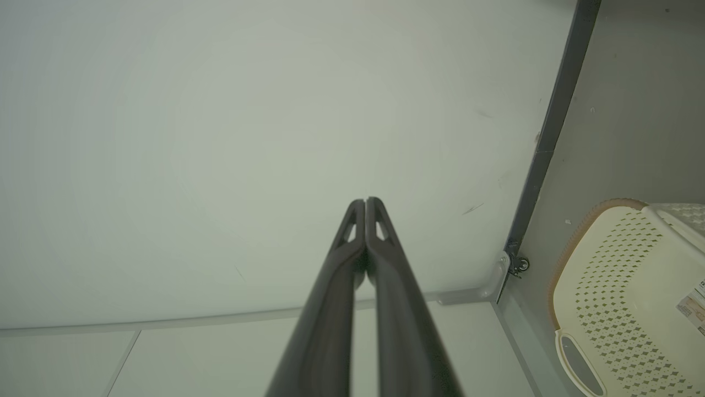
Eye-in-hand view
Question: Can you tell me whether the point at (326,226) or the point at (163,92) is closer to the camera?
Answer: The point at (163,92), by the look of it.

Question: Can you tell me whether the point at (384,107) or the point at (243,51) is closer to the camera?
Answer: The point at (243,51), by the look of it.

Question: Can you tell me whether the point at (69,102) or the point at (74,227) is closer to the camera?
Answer: The point at (69,102), by the look of it.

Question: Estimate the real-world distance between the point at (554,156) and the point at (69,102).
Answer: Best guess: 982 millimetres.

